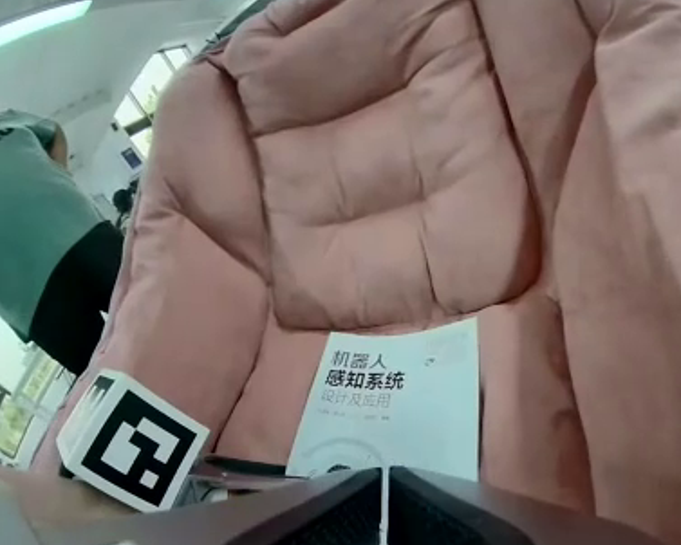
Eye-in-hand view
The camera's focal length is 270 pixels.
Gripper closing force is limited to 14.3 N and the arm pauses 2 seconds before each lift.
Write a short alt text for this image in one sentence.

A white book with Chinese text lies on a cushioned pink seat, with a marker cube in front and a person standing at the left.

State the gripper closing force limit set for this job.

14.3 N

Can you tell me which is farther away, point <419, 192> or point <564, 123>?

Point <419, 192>

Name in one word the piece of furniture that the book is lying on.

Chair

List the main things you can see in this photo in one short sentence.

A padded pink chair, a white book, a cube with a black-and-white marker, part of a person, windows and dark gripper parts are in view.

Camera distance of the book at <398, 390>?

About 25.0 centimeters

